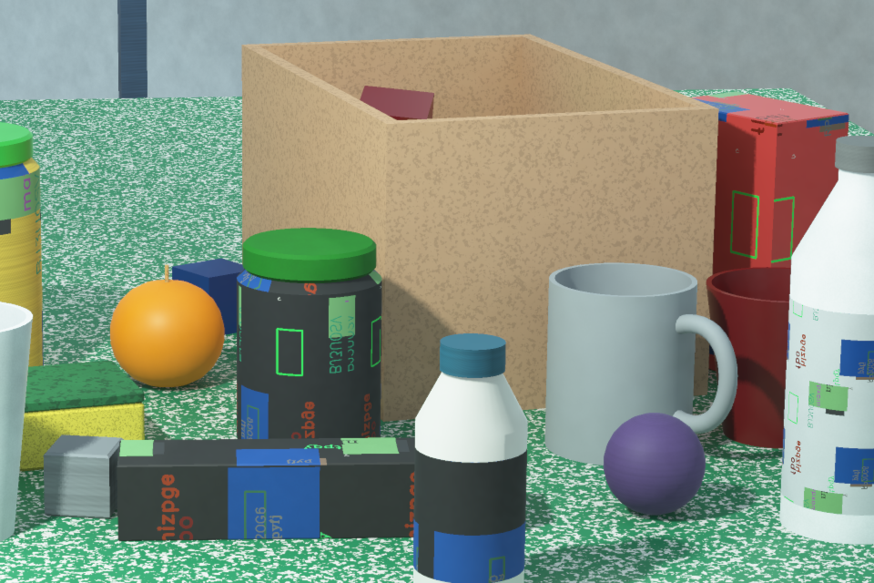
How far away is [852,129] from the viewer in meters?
2.505

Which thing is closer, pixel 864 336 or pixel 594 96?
pixel 864 336

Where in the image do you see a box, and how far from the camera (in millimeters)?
(265,488), 1365 millimeters

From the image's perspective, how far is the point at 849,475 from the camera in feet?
4.494

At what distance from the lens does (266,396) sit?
4.822 feet

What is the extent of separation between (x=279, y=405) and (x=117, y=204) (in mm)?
705

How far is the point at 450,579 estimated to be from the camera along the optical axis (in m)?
1.269

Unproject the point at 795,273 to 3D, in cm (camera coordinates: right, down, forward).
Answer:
(17.6, -0.9, 137.3)

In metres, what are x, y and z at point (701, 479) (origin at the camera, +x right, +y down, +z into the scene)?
(0.133, 0.095, 1.407)

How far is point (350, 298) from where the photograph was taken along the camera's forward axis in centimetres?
145.8

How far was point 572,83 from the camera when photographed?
1785 mm

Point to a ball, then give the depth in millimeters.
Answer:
(654, 464), 1390 millimeters

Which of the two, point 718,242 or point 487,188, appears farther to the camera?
point 718,242

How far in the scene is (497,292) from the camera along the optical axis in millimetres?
1580

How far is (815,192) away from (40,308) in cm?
46.0

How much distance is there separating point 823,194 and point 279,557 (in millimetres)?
474

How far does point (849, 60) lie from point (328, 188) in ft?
12.840

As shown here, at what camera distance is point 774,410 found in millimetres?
1527

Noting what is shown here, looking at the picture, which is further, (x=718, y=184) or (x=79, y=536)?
(x=718, y=184)
